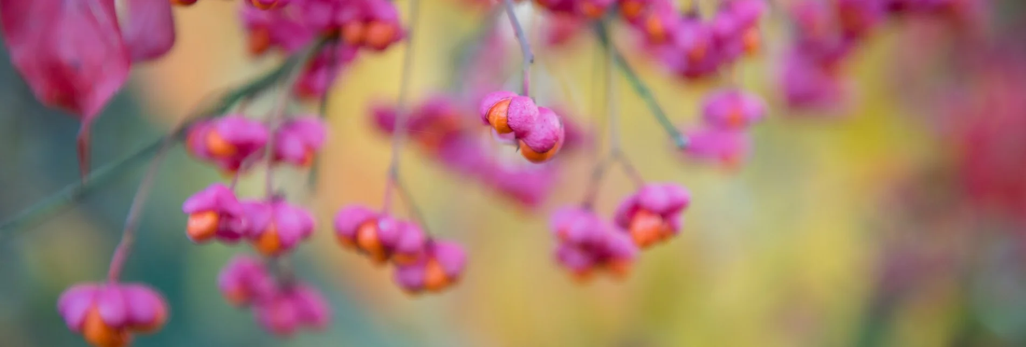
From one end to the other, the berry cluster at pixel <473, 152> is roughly 4 cm.
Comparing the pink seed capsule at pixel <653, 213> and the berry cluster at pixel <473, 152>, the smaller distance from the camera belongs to the pink seed capsule.
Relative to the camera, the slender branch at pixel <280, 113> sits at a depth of 17 cm.
